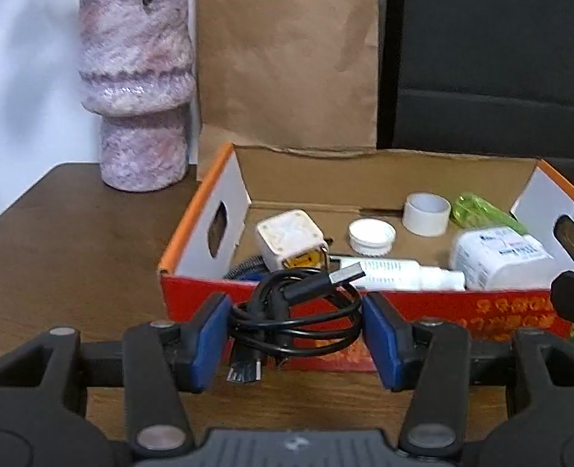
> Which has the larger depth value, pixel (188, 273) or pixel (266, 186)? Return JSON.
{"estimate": "pixel (266, 186)"}
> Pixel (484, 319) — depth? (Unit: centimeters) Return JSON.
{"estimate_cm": 25.7}
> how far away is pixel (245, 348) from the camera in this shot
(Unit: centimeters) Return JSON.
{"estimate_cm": 14.3}
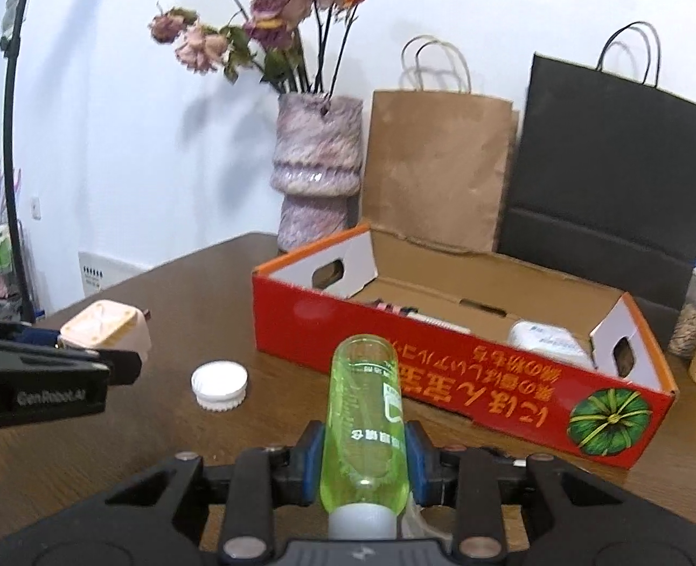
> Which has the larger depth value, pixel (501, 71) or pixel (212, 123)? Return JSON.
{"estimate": "pixel (212, 123)"}
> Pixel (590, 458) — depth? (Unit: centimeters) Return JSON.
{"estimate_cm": 23.1}
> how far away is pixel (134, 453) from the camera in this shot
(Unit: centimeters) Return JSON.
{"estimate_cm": 21.5}
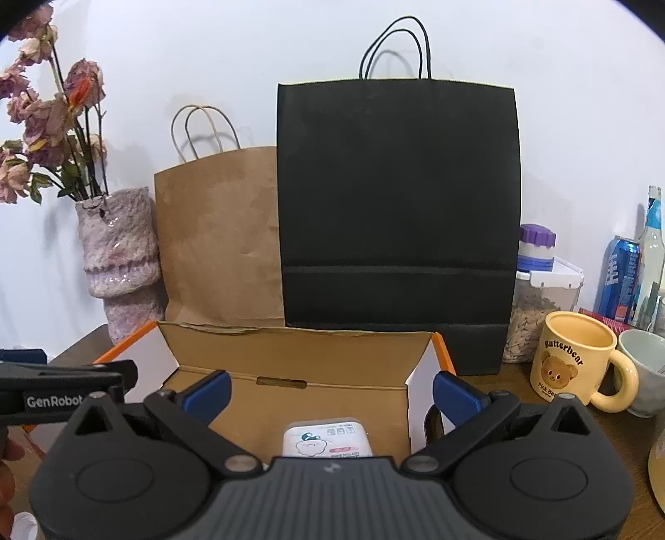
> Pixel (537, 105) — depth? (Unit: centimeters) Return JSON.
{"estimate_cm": 31.2}
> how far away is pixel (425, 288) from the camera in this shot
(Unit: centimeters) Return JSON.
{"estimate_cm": 31.7}
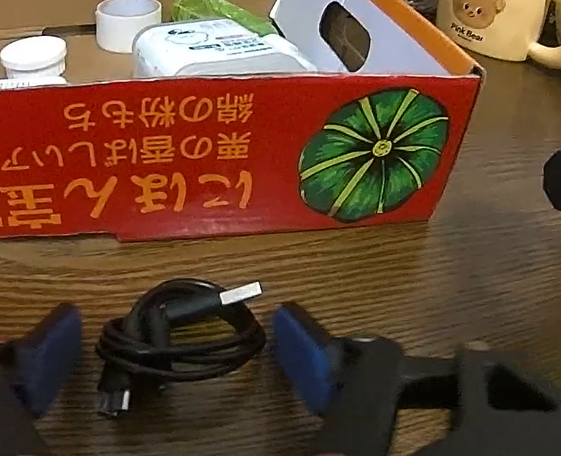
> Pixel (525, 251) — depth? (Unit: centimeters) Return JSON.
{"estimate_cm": 22.3}
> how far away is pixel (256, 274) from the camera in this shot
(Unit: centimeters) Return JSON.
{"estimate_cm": 19.5}
